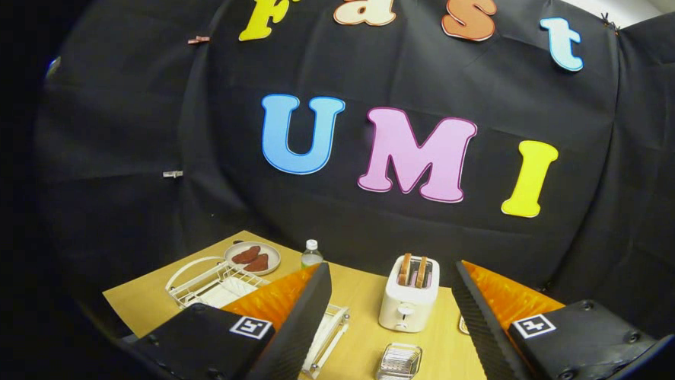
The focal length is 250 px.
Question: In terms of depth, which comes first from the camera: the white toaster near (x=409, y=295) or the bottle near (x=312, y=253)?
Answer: The white toaster.

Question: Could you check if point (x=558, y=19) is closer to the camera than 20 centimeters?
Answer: No.

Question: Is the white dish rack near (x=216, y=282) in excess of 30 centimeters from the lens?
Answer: Yes.

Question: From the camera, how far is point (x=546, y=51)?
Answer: 49.4 centimeters.

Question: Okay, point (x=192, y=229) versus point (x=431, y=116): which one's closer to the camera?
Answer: Point (x=431, y=116).

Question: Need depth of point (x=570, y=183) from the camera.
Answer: 57.9 centimeters.

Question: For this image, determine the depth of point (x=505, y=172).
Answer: 65.9 centimeters.

